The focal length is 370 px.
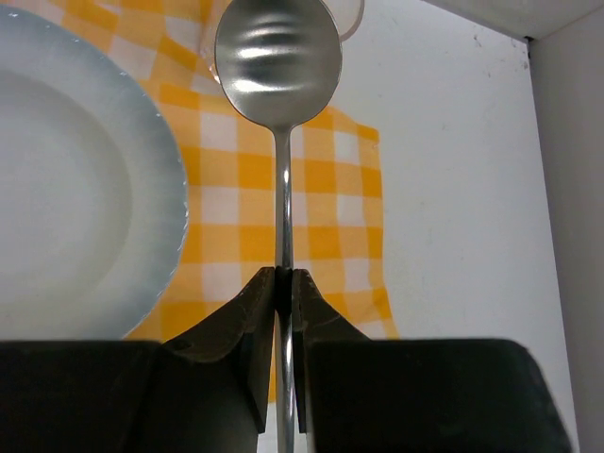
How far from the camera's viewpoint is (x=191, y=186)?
0.235 m

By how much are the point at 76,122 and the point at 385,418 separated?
0.713ft

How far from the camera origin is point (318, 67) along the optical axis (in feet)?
0.447

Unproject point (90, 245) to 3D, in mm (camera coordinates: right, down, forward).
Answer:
(-115, 8, 196)

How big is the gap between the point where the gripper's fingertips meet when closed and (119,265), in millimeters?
101

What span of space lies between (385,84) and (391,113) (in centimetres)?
2.8

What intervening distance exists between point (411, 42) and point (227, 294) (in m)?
0.307

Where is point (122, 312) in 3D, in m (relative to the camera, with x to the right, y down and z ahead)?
(-0.092, 0.041, 0.184)

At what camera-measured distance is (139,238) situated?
0.196 m

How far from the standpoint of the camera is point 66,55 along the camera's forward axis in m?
0.180

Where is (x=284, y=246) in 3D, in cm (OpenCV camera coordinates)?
(-0.8, 0.6, 14.5)

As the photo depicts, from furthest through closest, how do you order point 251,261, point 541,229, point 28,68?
point 541,229 > point 251,261 > point 28,68

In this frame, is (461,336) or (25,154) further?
(461,336)

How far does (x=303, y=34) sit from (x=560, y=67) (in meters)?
0.516

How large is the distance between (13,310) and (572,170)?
59.0cm

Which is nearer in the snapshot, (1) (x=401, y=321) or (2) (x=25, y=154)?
(2) (x=25, y=154)

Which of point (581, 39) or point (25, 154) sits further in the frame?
point (581, 39)

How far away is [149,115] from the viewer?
0.196 m

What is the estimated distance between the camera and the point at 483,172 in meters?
0.407

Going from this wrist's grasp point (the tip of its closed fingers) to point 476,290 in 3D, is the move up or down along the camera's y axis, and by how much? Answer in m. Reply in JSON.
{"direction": "down", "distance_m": 0.044}

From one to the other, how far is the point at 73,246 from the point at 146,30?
0.142 meters

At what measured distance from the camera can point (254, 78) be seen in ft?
0.442

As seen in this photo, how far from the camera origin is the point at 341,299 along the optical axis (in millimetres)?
270

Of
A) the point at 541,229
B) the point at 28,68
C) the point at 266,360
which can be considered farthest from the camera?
the point at 541,229

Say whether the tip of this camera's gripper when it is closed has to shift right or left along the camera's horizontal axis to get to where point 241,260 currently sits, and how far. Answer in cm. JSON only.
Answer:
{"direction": "left", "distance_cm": 3.6}

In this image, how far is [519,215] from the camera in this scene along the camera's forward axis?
0.436 meters

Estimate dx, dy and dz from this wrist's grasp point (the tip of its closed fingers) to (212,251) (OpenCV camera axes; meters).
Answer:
(-0.053, -0.004, 0.088)
